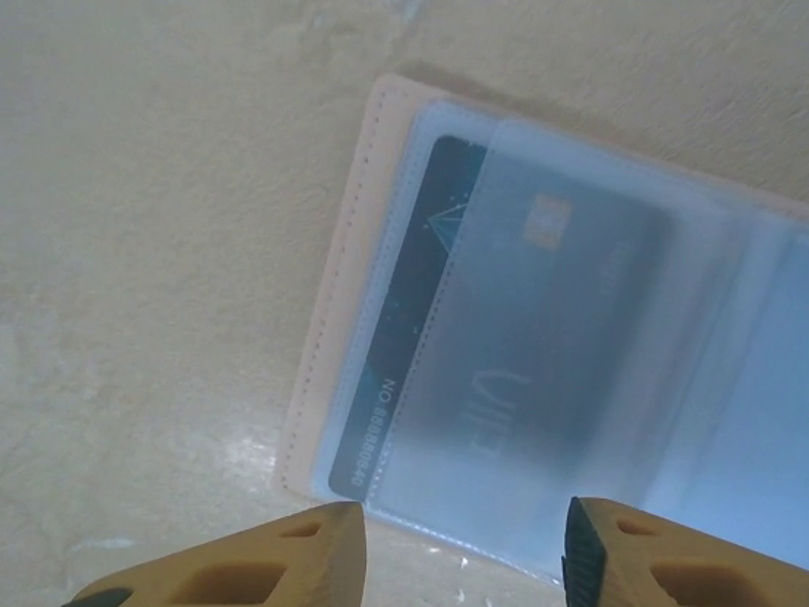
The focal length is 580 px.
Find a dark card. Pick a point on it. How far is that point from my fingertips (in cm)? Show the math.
Where the fingertips would meet: at (469, 527), depth ≈ 9.4 cm
Dark card: at (418, 315), depth ≈ 13.5 cm
Ahead = object depth - fingertip depth = 13.5 - 9.4 = 4.1 cm
Right of the fingertips ≈ -1.2 cm
Down from the fingertips ≈ -3.5 cm
Straight-line distance = √(ahead² + right² + down²) = √(4.1² + (-1.2)² + (-3.5)²) = 5.5 cm
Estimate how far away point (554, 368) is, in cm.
13.6
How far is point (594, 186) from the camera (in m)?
0.130
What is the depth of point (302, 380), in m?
0.146
